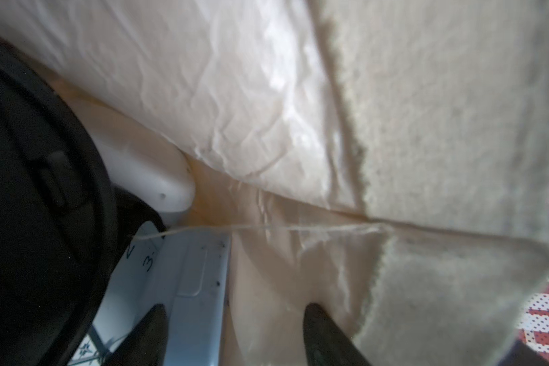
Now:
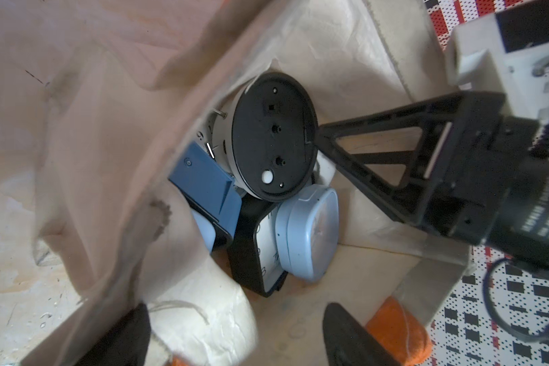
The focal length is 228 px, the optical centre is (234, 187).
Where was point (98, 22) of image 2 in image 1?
out of view
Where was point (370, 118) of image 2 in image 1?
moved
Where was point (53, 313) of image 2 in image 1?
out of view
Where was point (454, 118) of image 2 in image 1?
moved
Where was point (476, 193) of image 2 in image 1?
moved
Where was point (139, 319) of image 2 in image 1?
on the gripper
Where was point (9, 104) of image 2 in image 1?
out of view
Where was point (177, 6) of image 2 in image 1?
out of view
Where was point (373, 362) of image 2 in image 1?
on the gripper
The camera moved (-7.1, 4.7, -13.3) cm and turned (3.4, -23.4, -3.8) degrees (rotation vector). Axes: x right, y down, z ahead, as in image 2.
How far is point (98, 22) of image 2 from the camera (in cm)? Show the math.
Match in image 1: out of view, so can't triangulate
Estimated depth ≈ 23.7 cm
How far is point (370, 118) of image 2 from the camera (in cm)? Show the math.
Match in image 1: it moved, so can't triangulate
Estimated depth ≈ 15.2 cm
